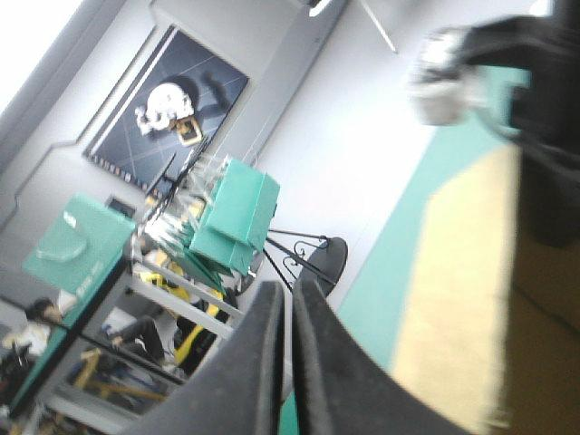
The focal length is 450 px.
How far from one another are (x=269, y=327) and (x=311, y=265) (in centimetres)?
237.9

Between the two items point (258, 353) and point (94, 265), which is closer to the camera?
point (258, 353)

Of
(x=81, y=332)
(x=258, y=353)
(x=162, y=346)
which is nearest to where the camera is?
(x=258, y=353)

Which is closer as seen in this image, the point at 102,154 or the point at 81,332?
the point at 81,332

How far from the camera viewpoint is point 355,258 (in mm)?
2220

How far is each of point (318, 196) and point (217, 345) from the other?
3.865ft

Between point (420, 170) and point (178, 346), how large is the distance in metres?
3.008

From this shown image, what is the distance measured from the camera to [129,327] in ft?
11.282

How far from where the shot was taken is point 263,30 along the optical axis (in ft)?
17.023

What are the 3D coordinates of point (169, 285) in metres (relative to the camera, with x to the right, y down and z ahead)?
(-0.838, 0.649, 3.236)

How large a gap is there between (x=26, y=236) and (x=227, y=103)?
270.4 centimetres

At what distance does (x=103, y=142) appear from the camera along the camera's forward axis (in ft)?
17.263

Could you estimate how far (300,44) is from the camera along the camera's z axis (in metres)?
5.126

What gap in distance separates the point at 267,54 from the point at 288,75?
36.7cm

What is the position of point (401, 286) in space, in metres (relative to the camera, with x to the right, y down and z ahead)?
(0.160, 0.128, 0.623)

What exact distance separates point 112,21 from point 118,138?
52.72 inches

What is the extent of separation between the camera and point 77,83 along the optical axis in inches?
206.66

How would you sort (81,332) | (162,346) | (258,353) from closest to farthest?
(258,353), (81,332), (162,346)

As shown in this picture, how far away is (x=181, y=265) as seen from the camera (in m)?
2.212

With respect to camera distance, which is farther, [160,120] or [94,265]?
[160,120]

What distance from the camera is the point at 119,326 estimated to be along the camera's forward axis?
363.9 centimetres

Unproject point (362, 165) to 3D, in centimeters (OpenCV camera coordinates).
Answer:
(46.7, -18.4, 276.7)

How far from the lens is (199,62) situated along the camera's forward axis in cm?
523.8
